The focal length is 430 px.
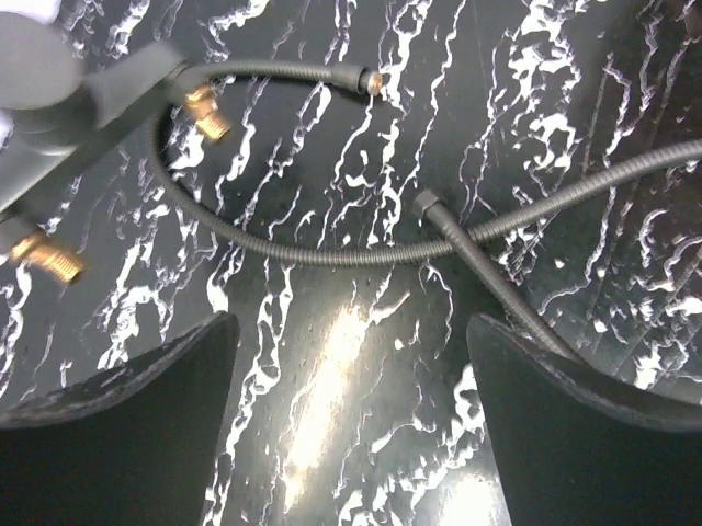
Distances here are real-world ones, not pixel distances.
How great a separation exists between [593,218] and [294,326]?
0.232 meters

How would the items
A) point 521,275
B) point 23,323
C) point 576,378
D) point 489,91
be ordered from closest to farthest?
point 576,378, point 521,275, point 489,91, point 23,323

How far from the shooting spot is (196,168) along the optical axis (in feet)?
1.265

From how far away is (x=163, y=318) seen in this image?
0.374 meters

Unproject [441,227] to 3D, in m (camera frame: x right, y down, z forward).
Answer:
(0.063, -0.029, 0.313)

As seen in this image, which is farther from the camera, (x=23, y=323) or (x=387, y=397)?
(x=23, y=323)

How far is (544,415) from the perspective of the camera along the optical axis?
89mm

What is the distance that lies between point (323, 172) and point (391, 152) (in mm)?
58

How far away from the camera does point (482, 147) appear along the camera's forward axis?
1.052 feet

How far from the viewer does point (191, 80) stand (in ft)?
0.912

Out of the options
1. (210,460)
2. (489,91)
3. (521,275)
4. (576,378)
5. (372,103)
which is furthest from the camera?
(372,103)

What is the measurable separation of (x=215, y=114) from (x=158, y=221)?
0.148 meters

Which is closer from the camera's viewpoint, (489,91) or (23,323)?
(489,91)

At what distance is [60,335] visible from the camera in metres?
0.402

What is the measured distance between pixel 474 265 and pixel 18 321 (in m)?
0.435

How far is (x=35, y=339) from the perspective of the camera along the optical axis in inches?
16.10

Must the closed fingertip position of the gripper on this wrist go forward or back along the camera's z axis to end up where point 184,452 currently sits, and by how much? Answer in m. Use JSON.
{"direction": "back", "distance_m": 0.045}

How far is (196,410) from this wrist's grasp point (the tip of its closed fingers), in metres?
0.058

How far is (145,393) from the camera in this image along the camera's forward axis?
8.6cm

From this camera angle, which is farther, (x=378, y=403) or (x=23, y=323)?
(x=23, y=323)

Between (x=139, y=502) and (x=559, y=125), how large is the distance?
12.99 inches

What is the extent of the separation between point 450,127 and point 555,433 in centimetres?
28.4

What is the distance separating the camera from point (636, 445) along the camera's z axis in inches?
2.35

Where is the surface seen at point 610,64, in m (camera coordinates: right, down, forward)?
(0.183, -0.146, 0.304)

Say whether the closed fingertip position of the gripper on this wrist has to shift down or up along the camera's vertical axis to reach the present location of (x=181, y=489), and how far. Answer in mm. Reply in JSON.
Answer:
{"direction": "down", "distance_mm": 34}

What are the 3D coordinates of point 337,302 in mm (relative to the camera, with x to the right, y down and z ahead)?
(-14, 27, 334)

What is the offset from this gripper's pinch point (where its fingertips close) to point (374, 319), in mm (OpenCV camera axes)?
(16, 20, 175)
